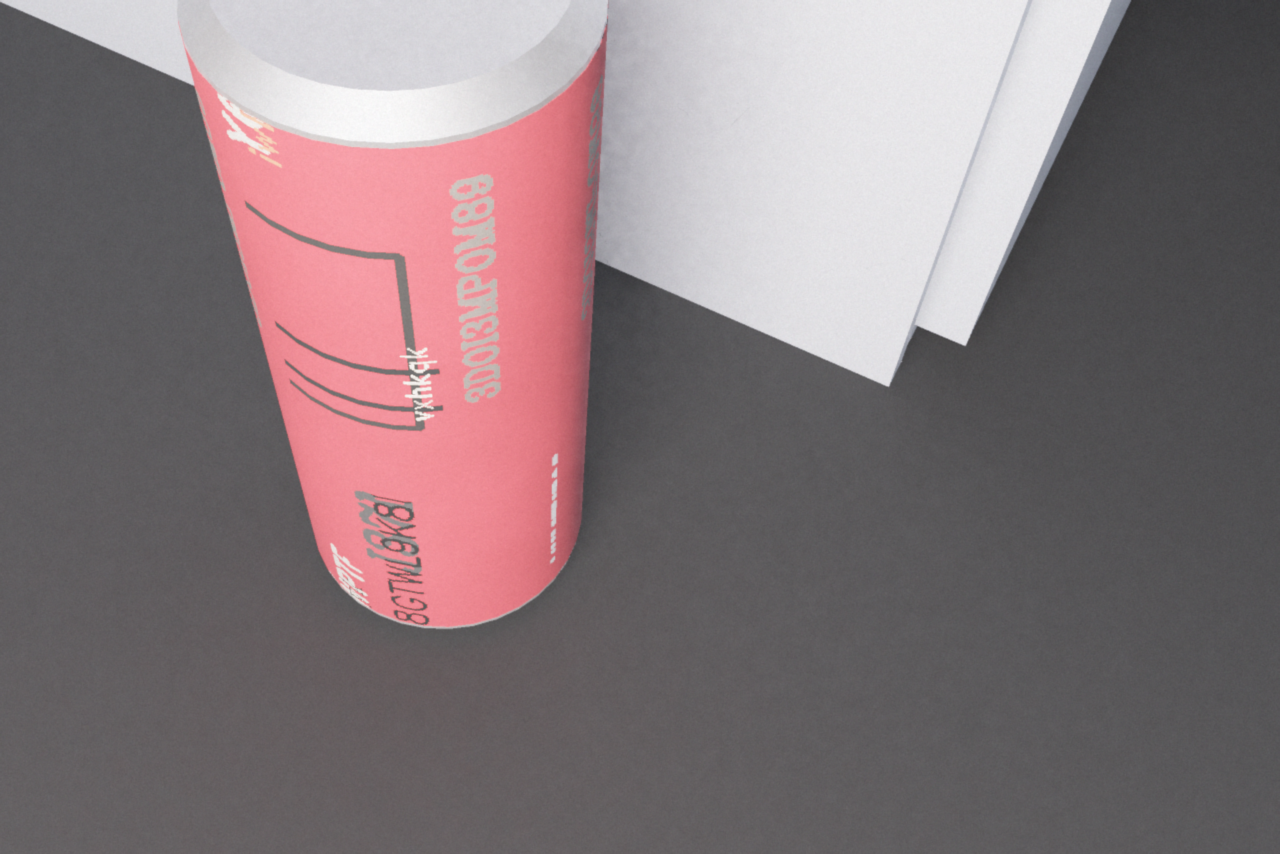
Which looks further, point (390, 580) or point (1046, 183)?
point (1046, 183)

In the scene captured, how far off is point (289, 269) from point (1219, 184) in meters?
0.257

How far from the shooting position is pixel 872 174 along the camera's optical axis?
261 mm

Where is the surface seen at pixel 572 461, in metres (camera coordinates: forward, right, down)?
(0.241, -0.012, 0.006)

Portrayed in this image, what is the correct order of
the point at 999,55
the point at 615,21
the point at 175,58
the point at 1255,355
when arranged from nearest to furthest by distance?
the point at 999,55, the point at 615,21, the point at 1255,355, the point at 175,58

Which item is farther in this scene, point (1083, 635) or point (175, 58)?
point (175, 58)

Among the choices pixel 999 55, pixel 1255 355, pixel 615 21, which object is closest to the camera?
pixel 999 55

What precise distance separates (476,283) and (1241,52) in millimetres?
282

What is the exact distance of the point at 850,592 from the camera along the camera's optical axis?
275 millimetres

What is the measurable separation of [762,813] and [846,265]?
0.361 ft

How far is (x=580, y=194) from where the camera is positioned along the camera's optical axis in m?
0.185

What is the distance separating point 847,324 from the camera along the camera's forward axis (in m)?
0.296

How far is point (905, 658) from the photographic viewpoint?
268 mm

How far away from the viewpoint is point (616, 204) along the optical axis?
0.302 m

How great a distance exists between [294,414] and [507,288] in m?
0.052

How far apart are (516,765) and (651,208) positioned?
0.397 ft

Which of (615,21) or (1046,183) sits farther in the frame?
(1046,183)

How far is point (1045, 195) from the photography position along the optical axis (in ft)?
1.119

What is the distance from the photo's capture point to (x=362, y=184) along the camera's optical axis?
0.534 feet

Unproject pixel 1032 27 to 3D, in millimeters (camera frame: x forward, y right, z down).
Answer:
(235, 67, -68)

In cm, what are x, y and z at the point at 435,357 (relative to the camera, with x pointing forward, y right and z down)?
(19.1, -2.8, -1.0)

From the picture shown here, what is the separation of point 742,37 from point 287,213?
0.363 feet

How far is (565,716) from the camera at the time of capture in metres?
0.257
